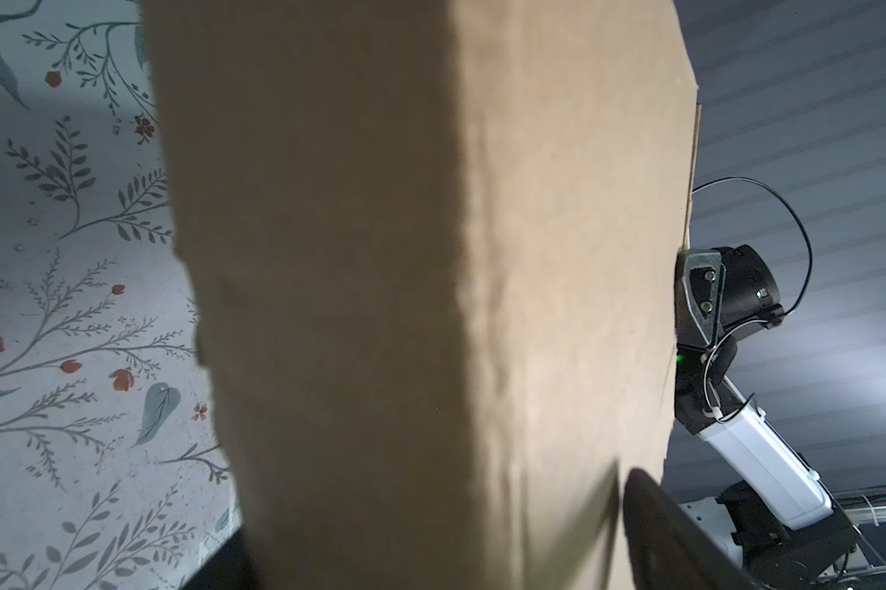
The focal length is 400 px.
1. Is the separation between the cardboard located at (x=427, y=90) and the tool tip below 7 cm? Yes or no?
no
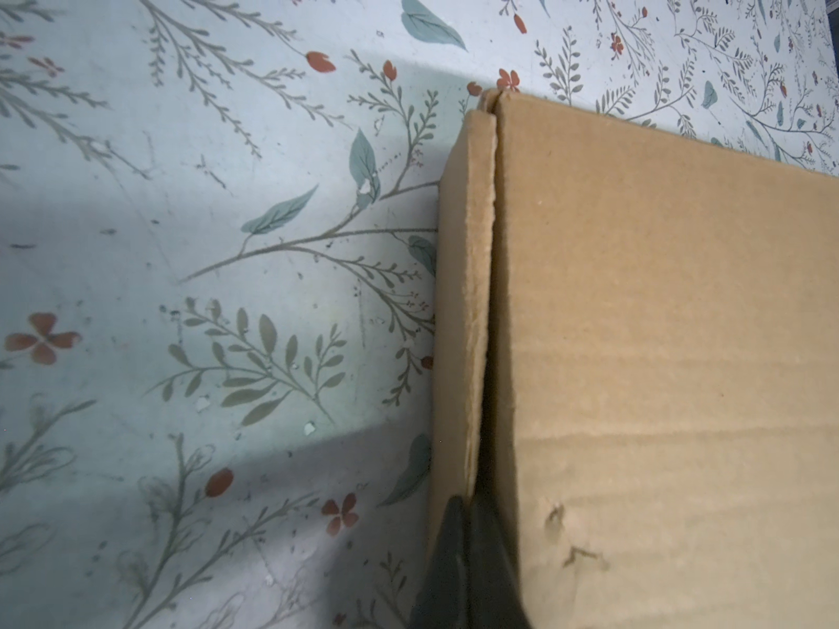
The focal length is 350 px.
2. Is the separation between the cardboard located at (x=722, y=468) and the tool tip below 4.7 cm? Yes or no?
no
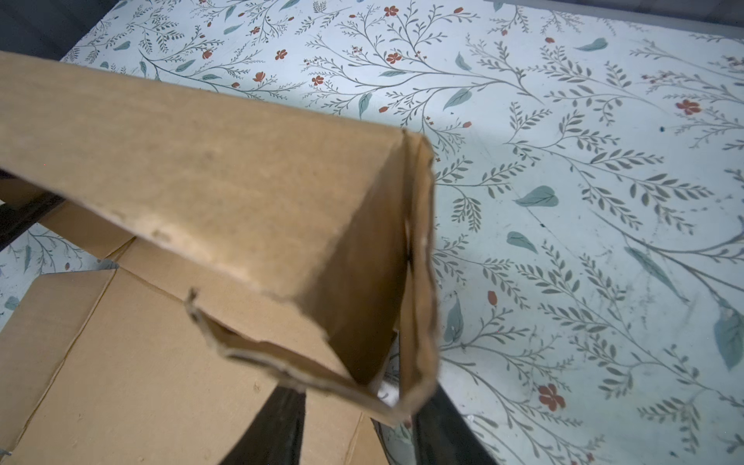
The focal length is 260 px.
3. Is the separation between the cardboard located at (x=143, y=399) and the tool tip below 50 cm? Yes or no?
yes
